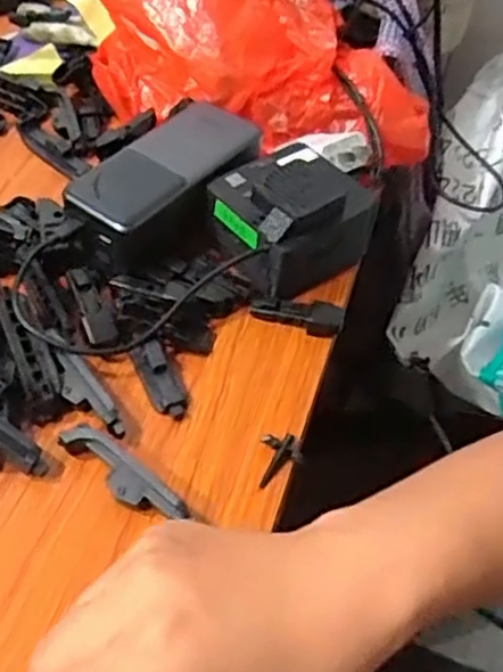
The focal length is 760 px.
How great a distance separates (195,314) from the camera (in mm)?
420

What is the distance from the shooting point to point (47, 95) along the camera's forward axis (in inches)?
21.00

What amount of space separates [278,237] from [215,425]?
0.341 feet

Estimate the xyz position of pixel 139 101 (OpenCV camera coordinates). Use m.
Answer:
(-0.079, -0.166, 0.524)

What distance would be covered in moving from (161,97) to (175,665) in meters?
0.40

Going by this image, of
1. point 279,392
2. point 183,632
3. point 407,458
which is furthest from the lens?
point 407,458

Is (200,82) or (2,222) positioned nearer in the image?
(2,222)

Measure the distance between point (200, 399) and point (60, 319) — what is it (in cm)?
8.6

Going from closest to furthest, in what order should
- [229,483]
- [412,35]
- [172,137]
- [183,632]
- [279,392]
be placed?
[183,632]
[229,483]
[279,392]
[172,137]
[412,35]

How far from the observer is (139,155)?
439 millimetres

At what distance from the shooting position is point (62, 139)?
1.660 feet

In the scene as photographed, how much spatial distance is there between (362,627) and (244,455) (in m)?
0.14

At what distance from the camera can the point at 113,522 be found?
341 mm

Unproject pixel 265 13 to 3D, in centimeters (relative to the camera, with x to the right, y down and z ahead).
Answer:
(1.0, -22.0, 50.4)

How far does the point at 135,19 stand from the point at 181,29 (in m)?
0.04

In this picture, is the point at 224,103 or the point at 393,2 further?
the point at 393,2

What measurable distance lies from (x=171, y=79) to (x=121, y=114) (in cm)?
4.7

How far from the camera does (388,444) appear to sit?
2.575 feet

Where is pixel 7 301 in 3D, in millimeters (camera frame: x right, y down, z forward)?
(-127, -18, 390)

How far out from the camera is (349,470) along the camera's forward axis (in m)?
0.80

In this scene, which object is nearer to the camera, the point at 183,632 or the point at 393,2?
the point at 183,632

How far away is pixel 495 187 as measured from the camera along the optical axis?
2.036 ft

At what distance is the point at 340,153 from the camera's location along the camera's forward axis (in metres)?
0.47
